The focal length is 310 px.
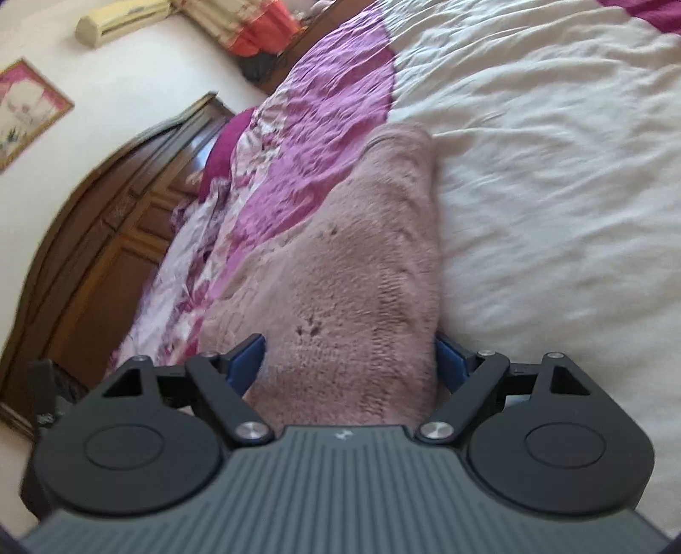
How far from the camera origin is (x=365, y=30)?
0.76 m

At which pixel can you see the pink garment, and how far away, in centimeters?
(353, 277), 13.5 centimeters

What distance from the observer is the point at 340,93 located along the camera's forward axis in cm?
66.7

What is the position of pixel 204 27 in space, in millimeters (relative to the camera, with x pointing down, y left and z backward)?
(-1987, 1201, -1940)

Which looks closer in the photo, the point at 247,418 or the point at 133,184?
the point at 247,418

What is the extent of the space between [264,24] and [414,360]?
2515 mm

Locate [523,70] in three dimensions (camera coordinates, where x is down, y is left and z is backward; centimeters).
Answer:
(-15.4, -14.3, -19.0)

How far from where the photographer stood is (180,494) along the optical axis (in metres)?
0.04

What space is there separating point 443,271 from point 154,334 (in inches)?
28.21

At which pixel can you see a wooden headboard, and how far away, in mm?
(107, 239), 1068 mm

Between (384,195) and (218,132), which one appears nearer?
(384,195)

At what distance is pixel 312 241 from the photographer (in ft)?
0.51

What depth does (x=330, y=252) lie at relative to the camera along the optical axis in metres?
0.15

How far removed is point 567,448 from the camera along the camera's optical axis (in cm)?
4.2

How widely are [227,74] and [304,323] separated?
2498 mm

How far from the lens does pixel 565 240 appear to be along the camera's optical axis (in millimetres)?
109

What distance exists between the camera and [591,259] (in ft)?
0.31

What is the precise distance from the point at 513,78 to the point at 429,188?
13.5cm

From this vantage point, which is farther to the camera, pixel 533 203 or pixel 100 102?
pixel 100 102
